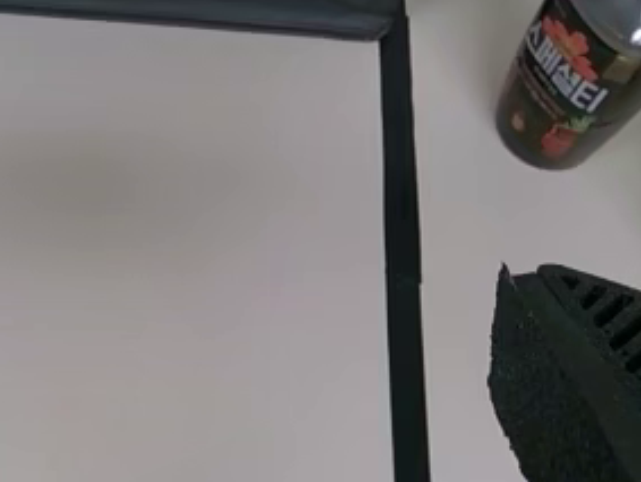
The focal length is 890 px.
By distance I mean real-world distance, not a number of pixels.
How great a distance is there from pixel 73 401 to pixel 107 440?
26mm

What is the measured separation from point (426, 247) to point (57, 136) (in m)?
0.213

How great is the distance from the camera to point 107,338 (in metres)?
0.443

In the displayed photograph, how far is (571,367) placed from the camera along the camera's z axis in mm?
93

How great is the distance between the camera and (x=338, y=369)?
0.455 metres

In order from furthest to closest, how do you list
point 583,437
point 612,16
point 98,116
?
point 98,116
point 612,16
point 583,437

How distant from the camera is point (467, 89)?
0.541m

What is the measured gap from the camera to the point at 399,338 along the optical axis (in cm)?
46.7

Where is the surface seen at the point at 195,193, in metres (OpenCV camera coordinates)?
(-0.069, -0.026, 0.485)

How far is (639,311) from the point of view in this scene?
10.1cm

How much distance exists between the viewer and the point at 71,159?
19.00 inches

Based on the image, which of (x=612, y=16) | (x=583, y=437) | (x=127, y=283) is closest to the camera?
(x=583, y=437)

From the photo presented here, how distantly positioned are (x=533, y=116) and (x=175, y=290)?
21.4 cm

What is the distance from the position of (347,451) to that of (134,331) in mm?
122

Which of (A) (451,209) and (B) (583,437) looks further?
(A) (451,209)

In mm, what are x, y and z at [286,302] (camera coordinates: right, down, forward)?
(-18, 32, 466)

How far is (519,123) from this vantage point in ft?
1.649

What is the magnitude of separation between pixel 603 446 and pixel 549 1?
1.302 feet

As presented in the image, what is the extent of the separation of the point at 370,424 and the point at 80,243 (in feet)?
0.579

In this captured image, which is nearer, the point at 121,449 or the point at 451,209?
the point at 121,449

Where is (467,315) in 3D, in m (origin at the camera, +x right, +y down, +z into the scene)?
(0.077, 0.039, 0.477)

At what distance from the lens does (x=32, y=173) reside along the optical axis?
476 mm

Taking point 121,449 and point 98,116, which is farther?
point 98,116
